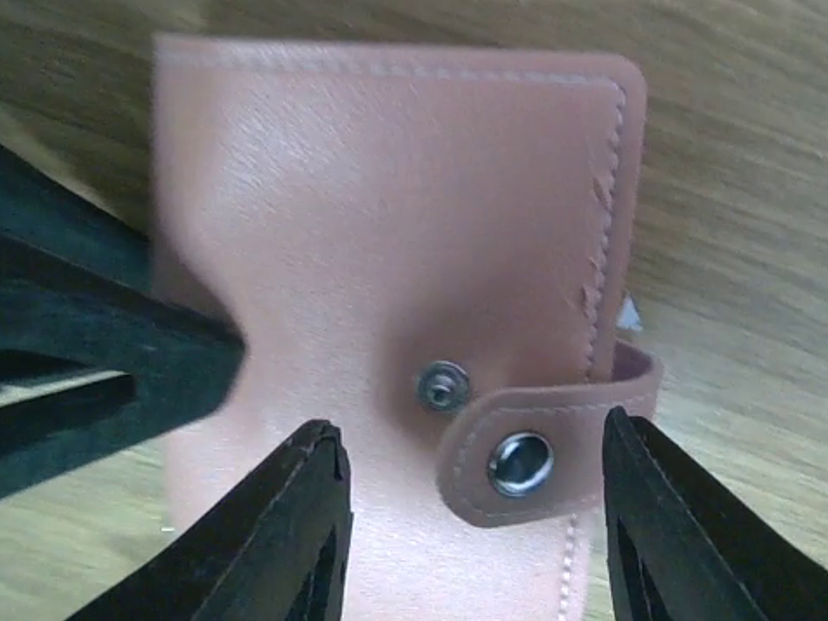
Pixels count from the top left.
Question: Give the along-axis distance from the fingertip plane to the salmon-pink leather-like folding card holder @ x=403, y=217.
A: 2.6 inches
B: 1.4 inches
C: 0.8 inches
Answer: C

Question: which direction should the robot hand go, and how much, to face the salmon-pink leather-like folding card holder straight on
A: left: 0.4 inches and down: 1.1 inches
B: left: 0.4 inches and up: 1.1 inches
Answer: B

